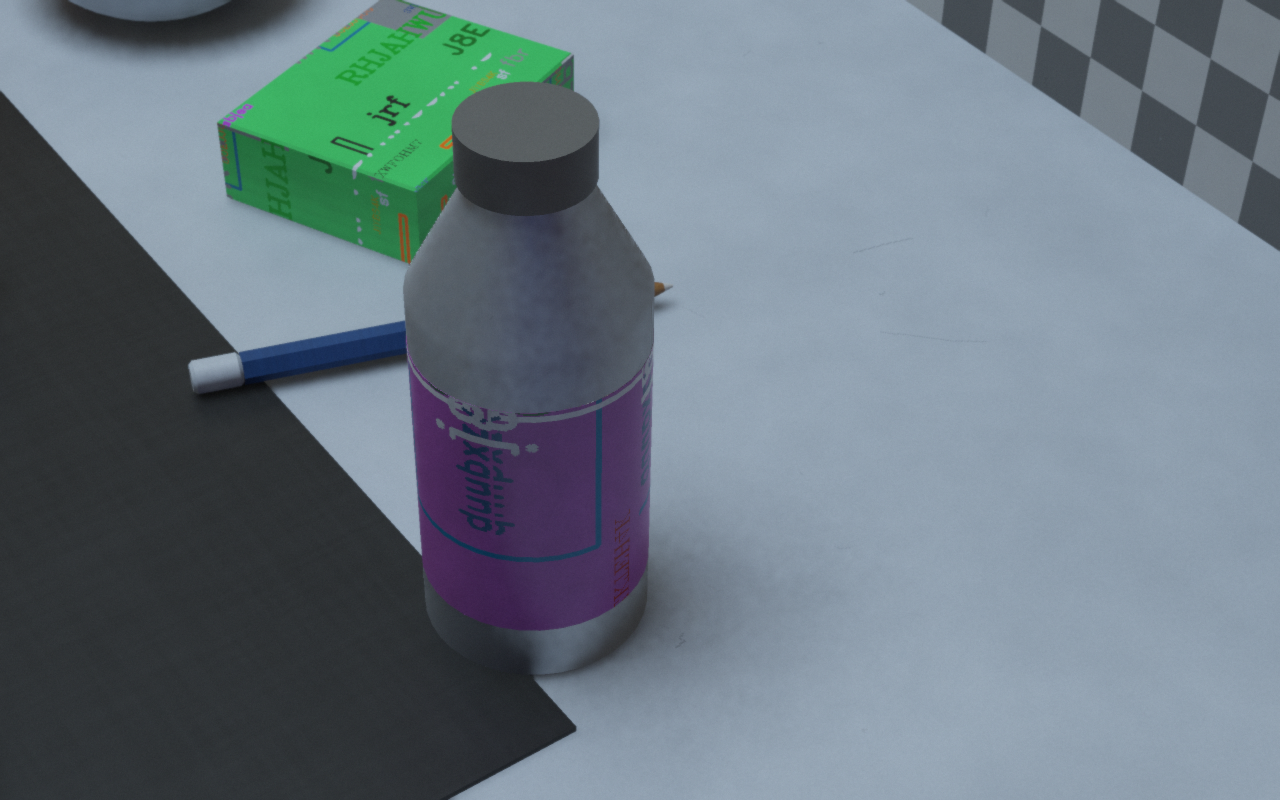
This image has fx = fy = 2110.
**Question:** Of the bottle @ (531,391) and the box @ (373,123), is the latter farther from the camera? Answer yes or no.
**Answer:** Yes.

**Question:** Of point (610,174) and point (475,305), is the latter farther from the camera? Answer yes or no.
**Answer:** No.

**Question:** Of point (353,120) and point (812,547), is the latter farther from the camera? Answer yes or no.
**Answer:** No.

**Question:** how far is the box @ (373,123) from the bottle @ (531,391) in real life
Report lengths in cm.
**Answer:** The estimated distance from the box @ (373,123) to the bottle @ (531,391) is 21.0 centimeters.

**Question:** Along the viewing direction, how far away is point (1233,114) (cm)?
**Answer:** The z-distance from the camera to point (1233,114) is 62.7 centimeters.

